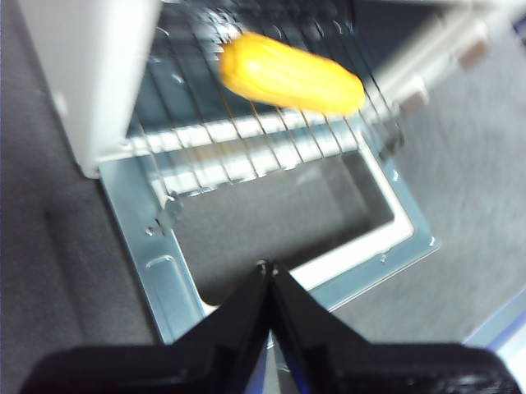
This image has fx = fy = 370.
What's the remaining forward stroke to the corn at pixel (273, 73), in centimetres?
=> 17.0 cm.
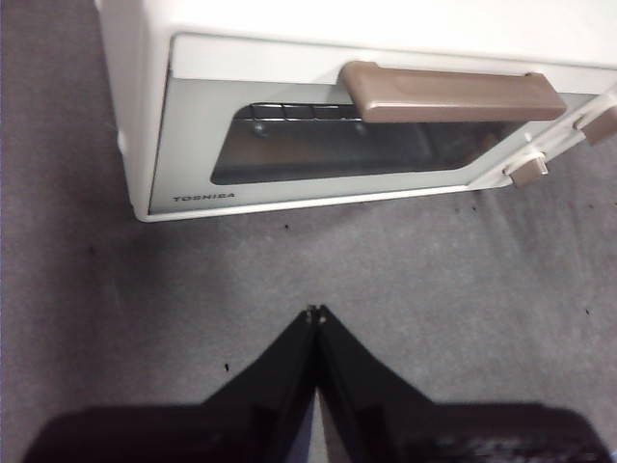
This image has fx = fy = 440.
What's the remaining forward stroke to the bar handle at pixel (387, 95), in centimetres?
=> 9.8 cm.
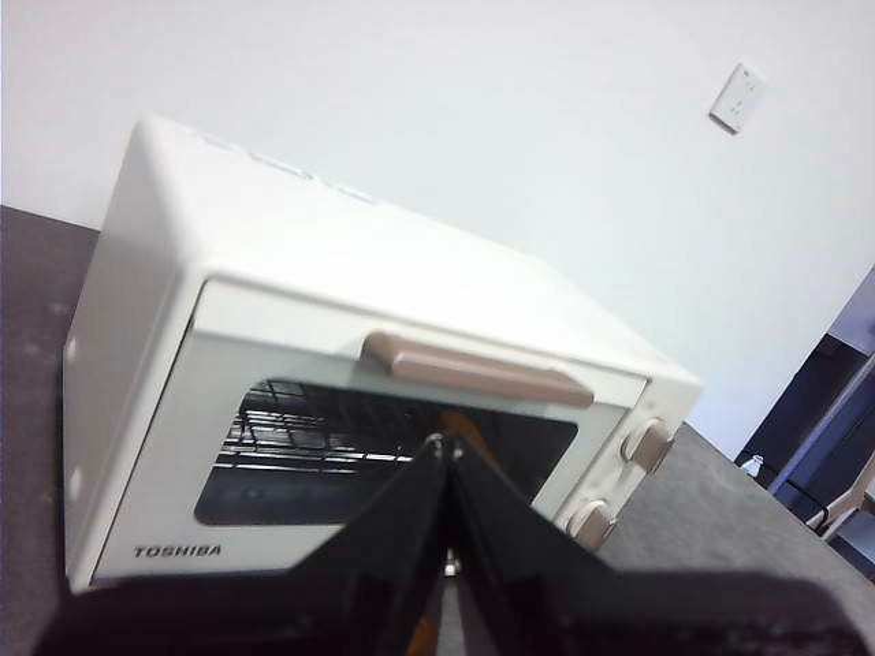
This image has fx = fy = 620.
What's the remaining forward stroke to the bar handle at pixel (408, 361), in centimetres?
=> 13.7 cm.
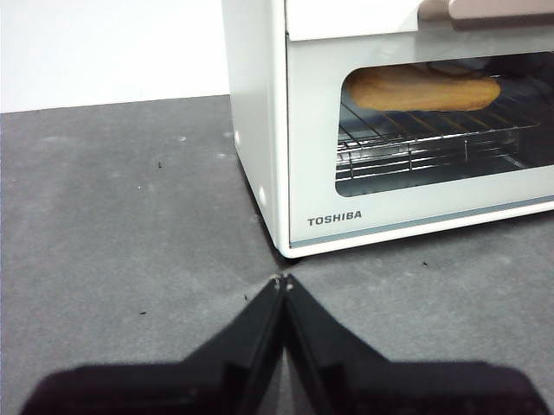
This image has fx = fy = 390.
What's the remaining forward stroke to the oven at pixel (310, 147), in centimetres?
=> 13.5 cm.
